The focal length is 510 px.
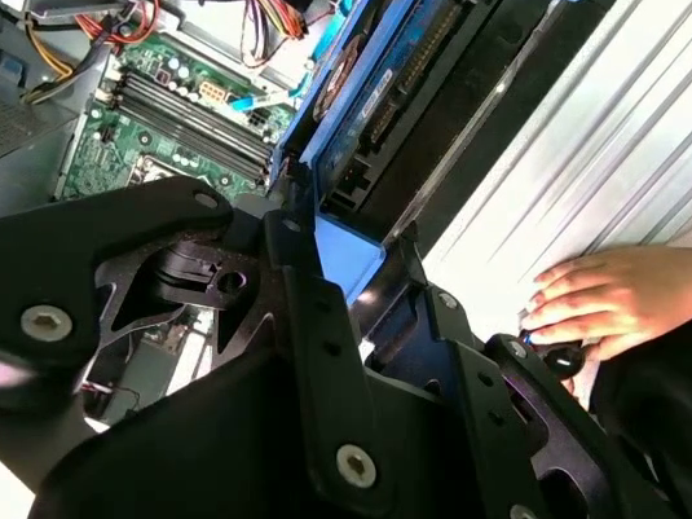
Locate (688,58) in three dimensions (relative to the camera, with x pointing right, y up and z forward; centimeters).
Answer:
(27.5, 16.2, 41.9)

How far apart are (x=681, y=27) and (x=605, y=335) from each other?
0.856 ft

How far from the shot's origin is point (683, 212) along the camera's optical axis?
482 mm

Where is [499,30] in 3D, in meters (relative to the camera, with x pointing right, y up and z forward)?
(0.037, 0.055, 0.123)

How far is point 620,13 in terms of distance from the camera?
0.403m

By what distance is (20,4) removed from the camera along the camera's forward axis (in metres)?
0.243

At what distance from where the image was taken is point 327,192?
0.140 meters

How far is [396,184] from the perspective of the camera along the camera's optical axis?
14.0cm

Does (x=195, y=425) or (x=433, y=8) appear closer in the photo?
(x=195, y=425)

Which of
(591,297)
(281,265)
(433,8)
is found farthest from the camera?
(591,297)

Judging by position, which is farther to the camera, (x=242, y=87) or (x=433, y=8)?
(x=242, y=87)

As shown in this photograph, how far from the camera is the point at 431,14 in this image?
12.3cm

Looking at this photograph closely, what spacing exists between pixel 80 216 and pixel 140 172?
38.3 cm

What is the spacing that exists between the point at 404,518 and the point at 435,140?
0.311 ft

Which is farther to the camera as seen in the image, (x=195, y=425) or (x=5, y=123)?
(x=5, y=123)

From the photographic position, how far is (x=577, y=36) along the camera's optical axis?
0.811ft

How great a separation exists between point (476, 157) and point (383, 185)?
0.151 meters

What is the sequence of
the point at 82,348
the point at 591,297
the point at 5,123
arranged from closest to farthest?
the point at 82,348 → the point at 5,123 → the point at 591,297

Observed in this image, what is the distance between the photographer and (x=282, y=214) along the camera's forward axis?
0.118m

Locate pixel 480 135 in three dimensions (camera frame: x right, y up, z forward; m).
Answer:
(0.070, 0.065, 0.269)

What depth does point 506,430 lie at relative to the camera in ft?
0.280

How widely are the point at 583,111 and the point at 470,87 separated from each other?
1.191 feet

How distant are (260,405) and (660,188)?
19.74 inches
